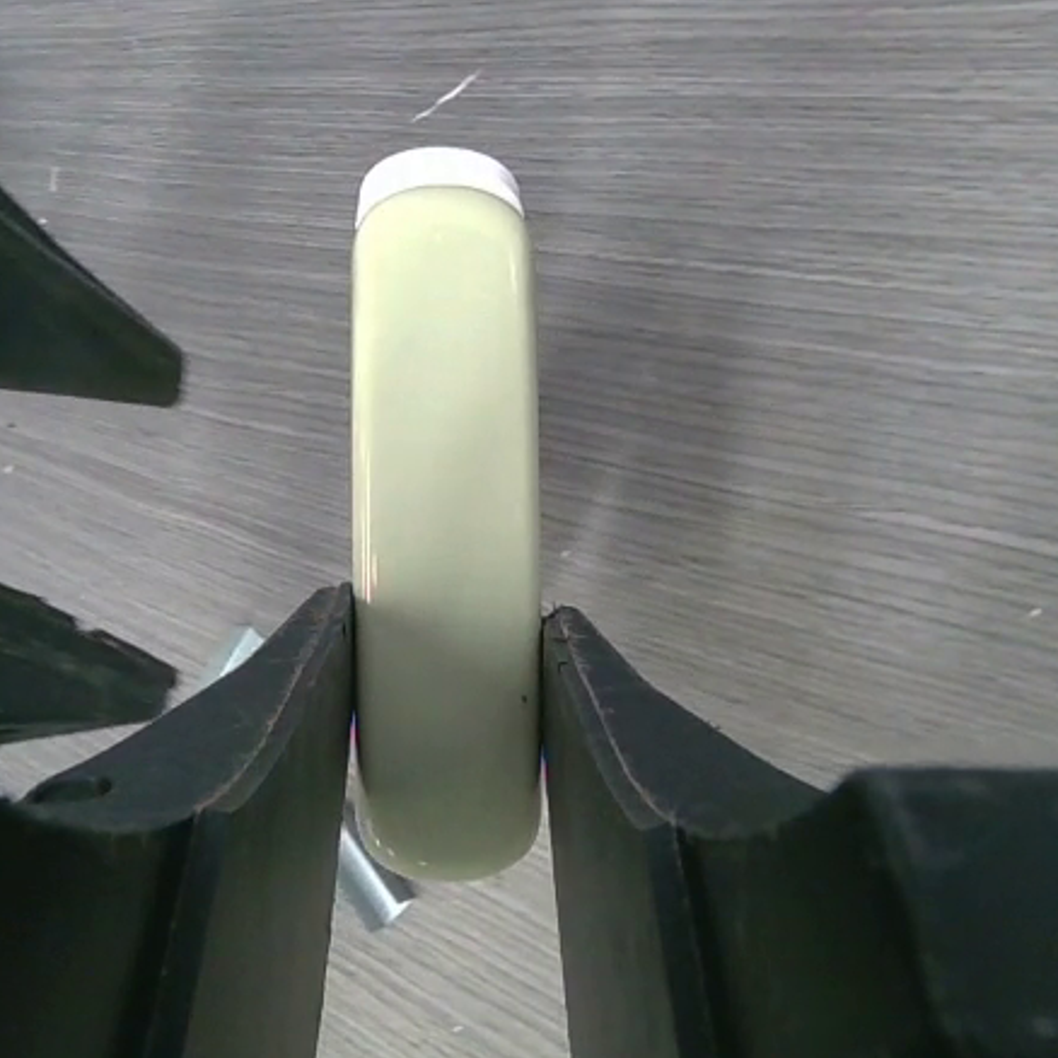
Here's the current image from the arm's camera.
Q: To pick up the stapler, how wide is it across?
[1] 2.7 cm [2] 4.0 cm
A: 1
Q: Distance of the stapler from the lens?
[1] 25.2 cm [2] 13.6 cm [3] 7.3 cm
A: 2
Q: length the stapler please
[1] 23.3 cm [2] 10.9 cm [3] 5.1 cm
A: 2
